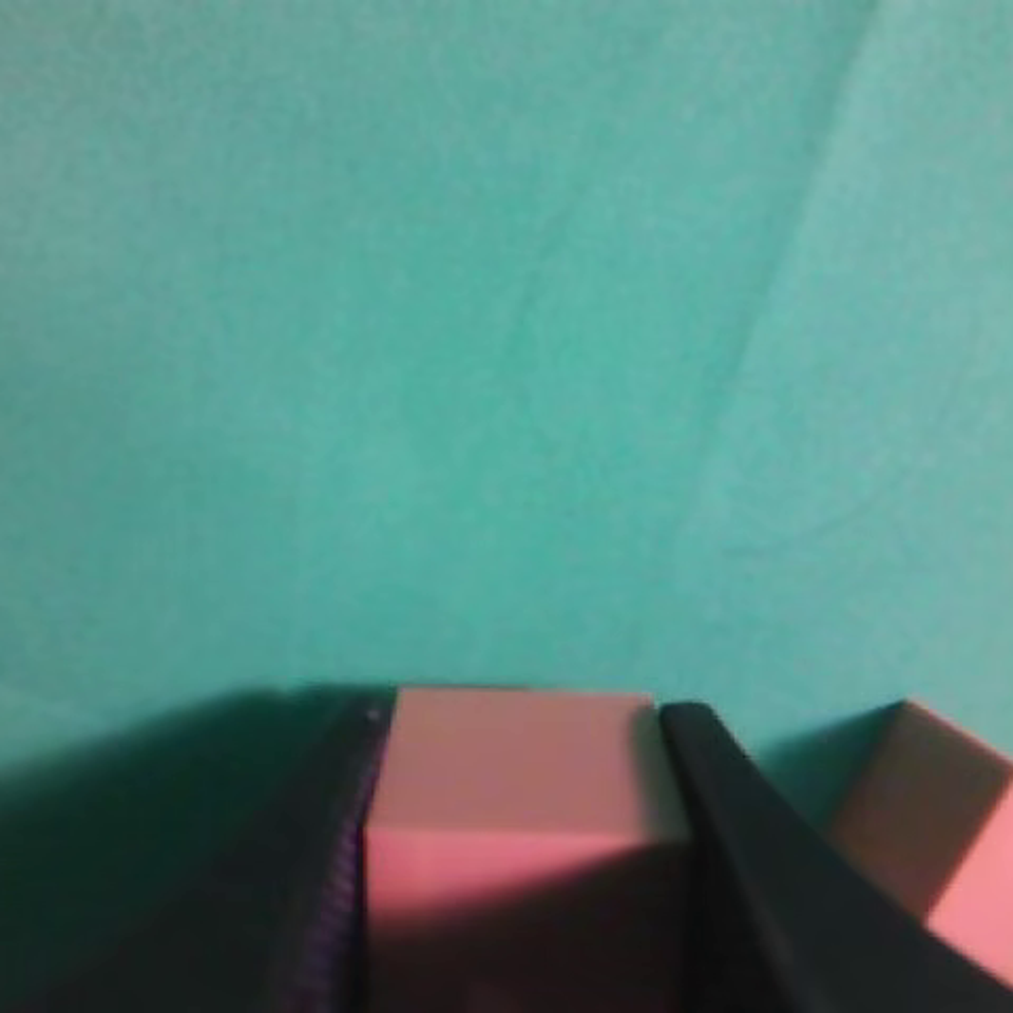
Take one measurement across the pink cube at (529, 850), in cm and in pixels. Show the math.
Actual size ≈ 2.9 cm
Opposite edges: (366, 850), (686, 850)
Size in the image = 686 - 366 = 320 px
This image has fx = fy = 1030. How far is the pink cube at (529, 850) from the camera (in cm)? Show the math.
Distance = focal length * actual size / size in the image = 1030 * 2.9 / 320 = 9.3 cm
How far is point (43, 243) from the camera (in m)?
0.138
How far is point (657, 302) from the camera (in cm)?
14.1
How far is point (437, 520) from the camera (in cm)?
14.0
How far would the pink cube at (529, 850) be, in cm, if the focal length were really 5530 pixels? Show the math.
Distance = focal length * actual size / size in the image = 5530 * 2.9 / 320 = 50.1 cm
